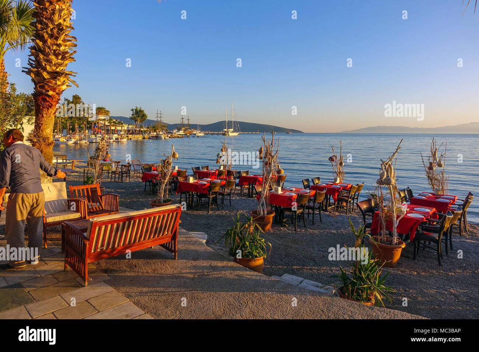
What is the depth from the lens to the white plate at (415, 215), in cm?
605.9
